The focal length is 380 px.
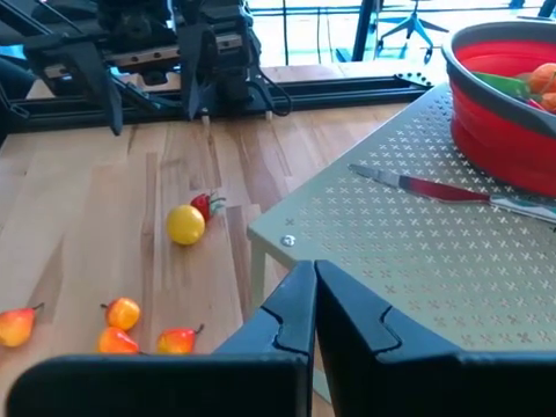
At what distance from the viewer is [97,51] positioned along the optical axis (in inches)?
12.04

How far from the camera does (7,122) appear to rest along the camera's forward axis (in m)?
0.571

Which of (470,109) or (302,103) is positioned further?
(302,103)

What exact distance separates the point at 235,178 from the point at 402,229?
311 mm

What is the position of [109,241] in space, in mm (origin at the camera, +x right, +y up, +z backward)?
(-197, -39, -440)

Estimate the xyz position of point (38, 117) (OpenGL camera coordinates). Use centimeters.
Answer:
(-37.6, 14.3, -58.9)

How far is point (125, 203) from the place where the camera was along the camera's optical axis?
0.485 m

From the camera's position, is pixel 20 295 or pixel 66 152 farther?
pixel 66 152

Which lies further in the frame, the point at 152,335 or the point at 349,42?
the point at 349,42

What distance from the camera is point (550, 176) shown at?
0.851 feet

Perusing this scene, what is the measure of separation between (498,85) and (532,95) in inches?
1.04

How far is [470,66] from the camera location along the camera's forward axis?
335mm

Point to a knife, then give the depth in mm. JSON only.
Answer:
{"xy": [461, 192], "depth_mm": 287}

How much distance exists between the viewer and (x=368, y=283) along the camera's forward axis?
227 mm

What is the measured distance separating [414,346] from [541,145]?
0.244m

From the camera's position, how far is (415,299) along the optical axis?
0.724 feet

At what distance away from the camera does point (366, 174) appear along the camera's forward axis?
302 mm

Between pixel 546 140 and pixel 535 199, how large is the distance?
64 mm
